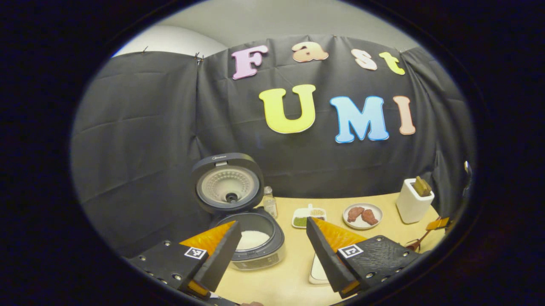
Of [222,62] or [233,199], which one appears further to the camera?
[222,62]

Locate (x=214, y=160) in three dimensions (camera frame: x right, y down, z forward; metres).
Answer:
(-0.159, 0.013, 0.344)

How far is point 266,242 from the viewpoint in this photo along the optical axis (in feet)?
1.030

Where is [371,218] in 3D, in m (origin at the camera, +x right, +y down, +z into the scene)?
(0.479, 0.343, 0.465)

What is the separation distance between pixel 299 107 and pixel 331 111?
18.5 cm

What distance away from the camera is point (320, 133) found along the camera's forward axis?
73.7cm

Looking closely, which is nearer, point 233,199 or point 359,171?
point 233,199

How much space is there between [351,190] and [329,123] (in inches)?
20.12

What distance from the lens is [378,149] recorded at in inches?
26.59

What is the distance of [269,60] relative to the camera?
0.691 m

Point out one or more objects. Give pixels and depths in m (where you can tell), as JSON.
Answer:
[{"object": "spoon", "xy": [418, 242]}, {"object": "rice cooker", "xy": [248, 237], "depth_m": 0.444}]

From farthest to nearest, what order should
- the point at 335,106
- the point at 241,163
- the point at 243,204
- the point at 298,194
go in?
the point at 298,194 > the point at 335,106 > the point at 243,204 > the point at 241,163

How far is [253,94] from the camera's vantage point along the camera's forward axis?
77.3cm

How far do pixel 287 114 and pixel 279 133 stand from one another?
141mm

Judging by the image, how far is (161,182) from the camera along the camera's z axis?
64.5 cm

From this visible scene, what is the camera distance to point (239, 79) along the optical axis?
76.3 cm

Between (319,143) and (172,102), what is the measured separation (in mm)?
1045

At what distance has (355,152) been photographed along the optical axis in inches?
28.26
